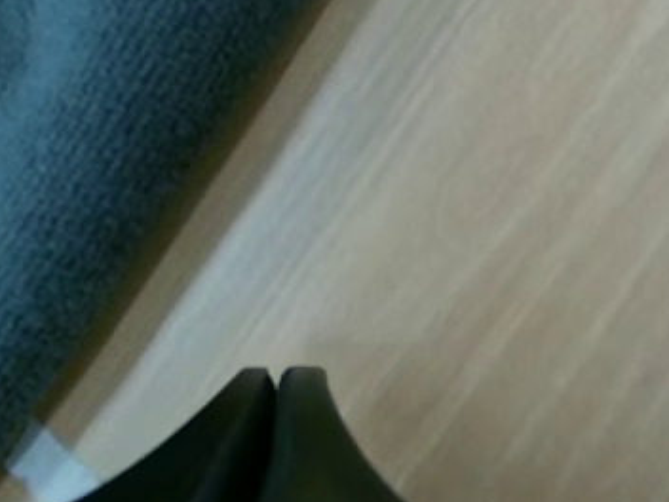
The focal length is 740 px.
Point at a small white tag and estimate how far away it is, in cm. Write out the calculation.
Pixel: (52, 464)
Edge pixels: (28, 492), (69, 451)
Size in pixels = sqrt((69 - 28)**2 + (492 - 451)**2) = 58 px
Physical size ~ 1.2 cm
Depth = focal length * physical size / size in pixels = 740 * 1.2 / 58 = 15.3 cm
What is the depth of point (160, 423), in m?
0.147
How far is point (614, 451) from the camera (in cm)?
12.6
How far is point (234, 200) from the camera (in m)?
0.150
